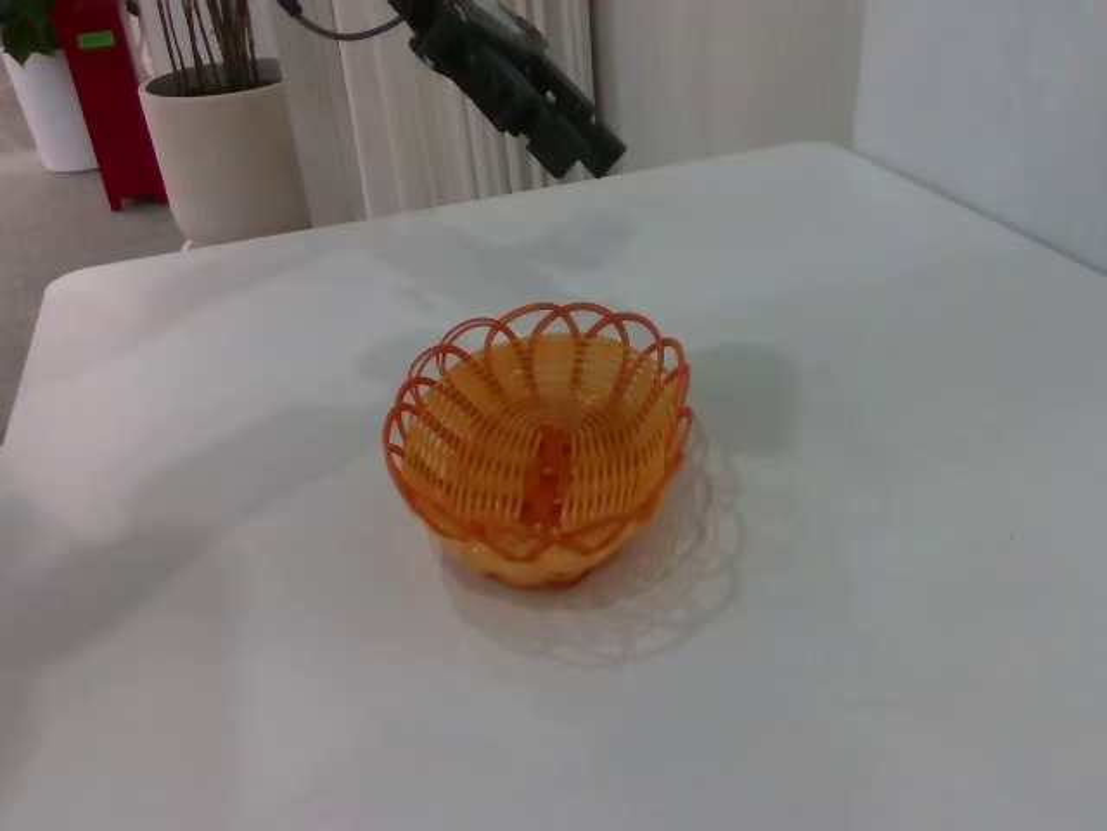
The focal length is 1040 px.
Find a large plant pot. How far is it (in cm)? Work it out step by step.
Position in the image: (44, 87)
Endpoints: (33, 54), (71, 170)
Apparent span = sqrt((71 - 33)^2 + (170 - 54)^2) = 122 px
Physical span: about 31.2 cm
Distance = focal length * physical span / apparent span = 1040 * 31.2 / 122 = 266.0 cm
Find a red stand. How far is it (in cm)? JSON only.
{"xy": [90, 26], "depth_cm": 249.2}
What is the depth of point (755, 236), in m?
0.68
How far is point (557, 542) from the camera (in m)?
0.37
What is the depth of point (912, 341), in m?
0.54
